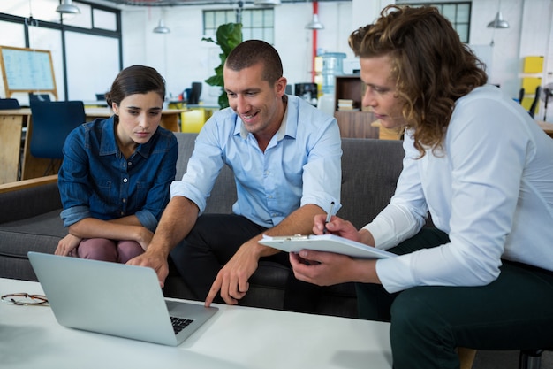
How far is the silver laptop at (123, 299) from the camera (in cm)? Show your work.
Edge pixels: (36, 277), (217, 310)
Real size ≈ 38.2 cm
Size in pixels = √((217 − 36)² + (310 − 277)²) = 184 px
Focal length ≈ 490 px
Distance = focal length × real size / size in pixels = 490 × 38.2 / 184 = 101.7 cm
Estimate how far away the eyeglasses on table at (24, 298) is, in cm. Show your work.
Edge pixels: (0, 298), (47, 299)
Real size ≈ 12.4 cm
Size in pixels = √((47 − 0)² + (299 − 298)²) = 47 px
Distance = focal length × real size / size in pixels = 490 × 12.4 / 47 = 129.3 cm
